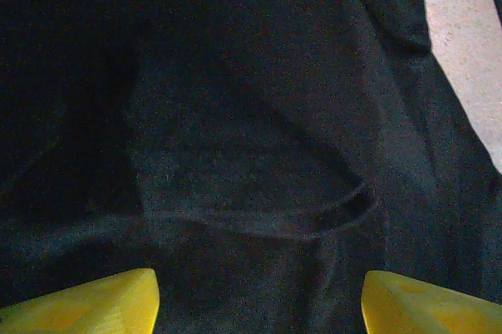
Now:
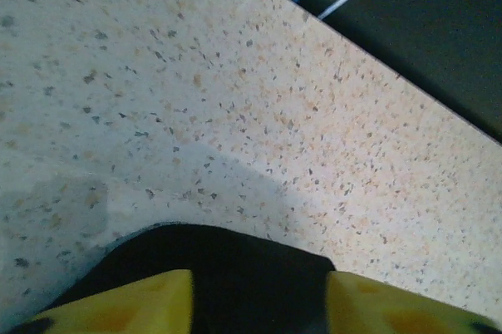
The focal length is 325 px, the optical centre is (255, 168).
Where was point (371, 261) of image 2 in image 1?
out of view
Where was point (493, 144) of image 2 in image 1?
out of view
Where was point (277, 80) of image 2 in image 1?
out of view
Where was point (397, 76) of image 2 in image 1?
out of view
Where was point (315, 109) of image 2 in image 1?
out of view
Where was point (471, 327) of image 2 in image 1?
on the gripper
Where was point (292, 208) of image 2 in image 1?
out of view
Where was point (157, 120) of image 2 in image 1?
out of view
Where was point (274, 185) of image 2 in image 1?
out of view
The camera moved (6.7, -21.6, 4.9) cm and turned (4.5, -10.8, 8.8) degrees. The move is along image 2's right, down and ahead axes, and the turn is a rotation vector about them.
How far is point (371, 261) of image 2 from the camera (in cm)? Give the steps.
In image 1: out of view, so can't triangulate
Depth ≈ 17.8 cm
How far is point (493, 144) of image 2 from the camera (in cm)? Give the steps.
In image 1: out of view, so can't triangulate
Depth ≈ 25.9 cm
